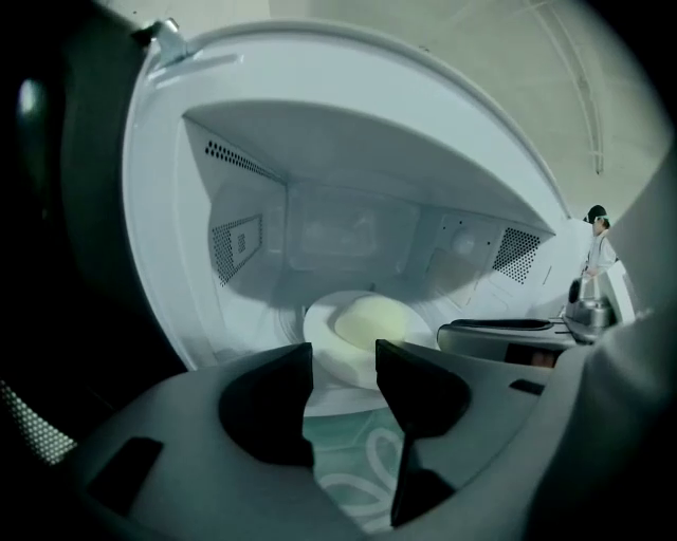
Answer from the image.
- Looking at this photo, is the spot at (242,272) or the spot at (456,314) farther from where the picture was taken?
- the spot at (456,314)
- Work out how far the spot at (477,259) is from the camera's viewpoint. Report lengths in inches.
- 7.3 inches
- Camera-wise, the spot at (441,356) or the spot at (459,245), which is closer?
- the spot at (441,356)
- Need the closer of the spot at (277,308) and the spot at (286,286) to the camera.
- the spot at (277,308)
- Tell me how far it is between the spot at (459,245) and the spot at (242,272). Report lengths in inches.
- 12.1 inches
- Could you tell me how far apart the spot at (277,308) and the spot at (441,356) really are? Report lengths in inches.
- 8.0 inches
